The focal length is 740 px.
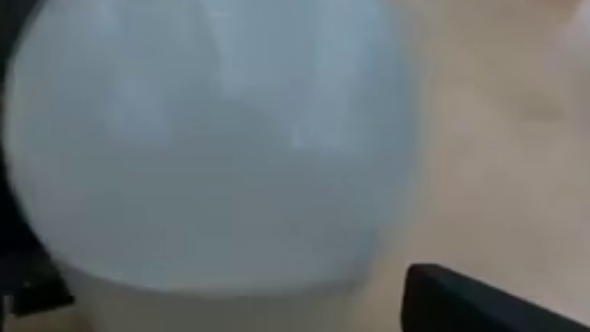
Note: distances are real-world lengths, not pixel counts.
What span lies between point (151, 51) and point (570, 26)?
1.510ft

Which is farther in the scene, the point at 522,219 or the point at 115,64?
the point at 522,219

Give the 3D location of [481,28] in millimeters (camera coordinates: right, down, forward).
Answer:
(107, -82, 472)

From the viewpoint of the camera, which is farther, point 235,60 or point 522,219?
point 522,219

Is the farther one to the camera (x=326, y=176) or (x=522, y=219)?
(x=522, y=219)

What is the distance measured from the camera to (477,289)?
4.01 inches

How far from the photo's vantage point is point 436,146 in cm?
36.2

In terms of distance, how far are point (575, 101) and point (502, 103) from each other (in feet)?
0.151

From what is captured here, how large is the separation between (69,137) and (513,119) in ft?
1.108

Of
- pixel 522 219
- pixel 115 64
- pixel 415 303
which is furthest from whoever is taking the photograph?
pixel 522 219

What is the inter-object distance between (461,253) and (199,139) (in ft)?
0.778

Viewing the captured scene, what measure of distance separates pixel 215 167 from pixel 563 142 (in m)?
0.333

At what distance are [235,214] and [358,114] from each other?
2.0 centimetres

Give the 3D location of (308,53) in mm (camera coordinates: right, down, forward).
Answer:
(1, -14, 93)

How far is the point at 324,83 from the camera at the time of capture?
93 mm

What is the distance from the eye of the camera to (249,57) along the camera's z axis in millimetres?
90

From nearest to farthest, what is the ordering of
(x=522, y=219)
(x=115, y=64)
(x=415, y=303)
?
(x=115, y=64) → (x=415, y=303) → (x=522, y=219)

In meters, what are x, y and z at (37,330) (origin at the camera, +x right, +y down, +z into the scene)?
(-0.081, 0.053, 0.224)

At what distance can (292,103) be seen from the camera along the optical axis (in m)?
0.091

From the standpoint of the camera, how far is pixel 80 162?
0.090m

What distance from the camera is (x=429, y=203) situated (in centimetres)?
32.9

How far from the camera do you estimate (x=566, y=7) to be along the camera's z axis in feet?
1.722

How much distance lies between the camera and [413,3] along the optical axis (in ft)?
1.560
